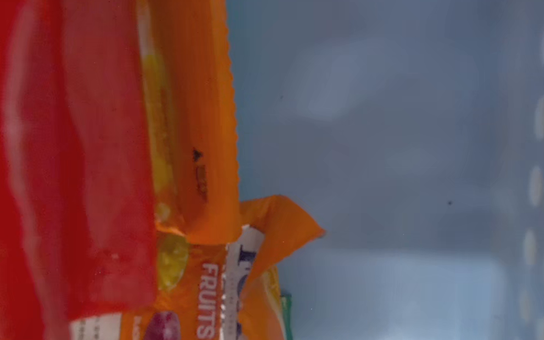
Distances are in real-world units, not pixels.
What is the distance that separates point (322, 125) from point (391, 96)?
0.074 ft

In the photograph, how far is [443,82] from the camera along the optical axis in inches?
4.59

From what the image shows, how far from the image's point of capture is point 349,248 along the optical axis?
0.134 meters

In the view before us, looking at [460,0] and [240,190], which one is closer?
[460,0]

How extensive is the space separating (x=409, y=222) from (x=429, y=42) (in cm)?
5.0

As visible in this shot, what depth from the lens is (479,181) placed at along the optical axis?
0.116m

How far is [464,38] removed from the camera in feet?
0.372

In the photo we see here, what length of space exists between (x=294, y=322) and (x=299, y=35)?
0.100 m

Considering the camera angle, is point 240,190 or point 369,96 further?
point 240,190

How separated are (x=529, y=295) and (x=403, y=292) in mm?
35

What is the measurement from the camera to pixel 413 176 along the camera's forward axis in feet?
0.404

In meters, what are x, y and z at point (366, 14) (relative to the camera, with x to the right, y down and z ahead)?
(0.027, -0.042, 0.121)

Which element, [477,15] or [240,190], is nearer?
[477,15]

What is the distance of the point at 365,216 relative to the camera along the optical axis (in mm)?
130

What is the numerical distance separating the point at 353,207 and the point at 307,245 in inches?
0.86

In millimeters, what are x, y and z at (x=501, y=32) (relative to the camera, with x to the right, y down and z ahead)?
(59, -32, 110)

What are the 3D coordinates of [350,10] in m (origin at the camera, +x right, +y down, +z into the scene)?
(0.023, -0.043, 0.122)

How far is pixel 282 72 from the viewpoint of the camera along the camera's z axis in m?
0.132

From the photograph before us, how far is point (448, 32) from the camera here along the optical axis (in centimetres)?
11.5

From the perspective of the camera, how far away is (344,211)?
13.2 cm

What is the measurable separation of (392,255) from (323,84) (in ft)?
0.191
